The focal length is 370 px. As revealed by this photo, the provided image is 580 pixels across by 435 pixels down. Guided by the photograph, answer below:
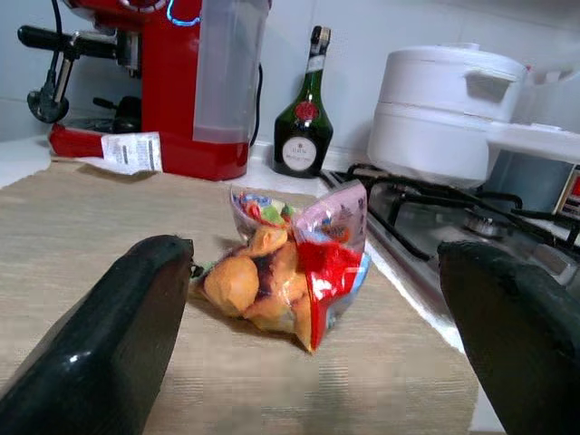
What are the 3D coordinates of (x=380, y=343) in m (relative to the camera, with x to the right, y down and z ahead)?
(0.049, 0.070, 0.197)

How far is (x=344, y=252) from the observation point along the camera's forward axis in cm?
18.4

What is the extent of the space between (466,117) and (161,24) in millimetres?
384

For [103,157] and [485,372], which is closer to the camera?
[485,372]

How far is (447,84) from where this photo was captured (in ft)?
1.505

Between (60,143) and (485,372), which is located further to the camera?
(60,143)

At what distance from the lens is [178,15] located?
1.362ft

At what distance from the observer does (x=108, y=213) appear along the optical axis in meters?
0.302

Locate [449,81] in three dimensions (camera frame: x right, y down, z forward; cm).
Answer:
(19.9, -16.6, 45.7)

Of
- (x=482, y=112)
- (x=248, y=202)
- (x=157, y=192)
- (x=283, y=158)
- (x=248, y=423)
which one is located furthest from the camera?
(x=283, y=158)

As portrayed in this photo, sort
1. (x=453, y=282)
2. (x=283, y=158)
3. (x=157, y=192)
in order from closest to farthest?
(x=453, y=282) → (x=157, y=192) → (x=283, y=158)

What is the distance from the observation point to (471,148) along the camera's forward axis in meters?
0.474

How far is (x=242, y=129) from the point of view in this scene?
0.509 m

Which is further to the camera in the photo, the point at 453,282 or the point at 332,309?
the point at 332,309

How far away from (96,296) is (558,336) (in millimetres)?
79

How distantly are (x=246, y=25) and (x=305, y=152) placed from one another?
0.204m

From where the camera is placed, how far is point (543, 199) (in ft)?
1.950

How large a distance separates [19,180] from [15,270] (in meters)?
0.175

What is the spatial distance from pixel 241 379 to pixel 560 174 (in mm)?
615

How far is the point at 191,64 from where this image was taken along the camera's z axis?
434 millimetres

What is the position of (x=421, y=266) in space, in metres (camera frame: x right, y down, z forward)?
(0.104, 0.042, 0.288)

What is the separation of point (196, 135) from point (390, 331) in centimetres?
34.9

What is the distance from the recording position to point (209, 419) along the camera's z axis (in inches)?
6.38
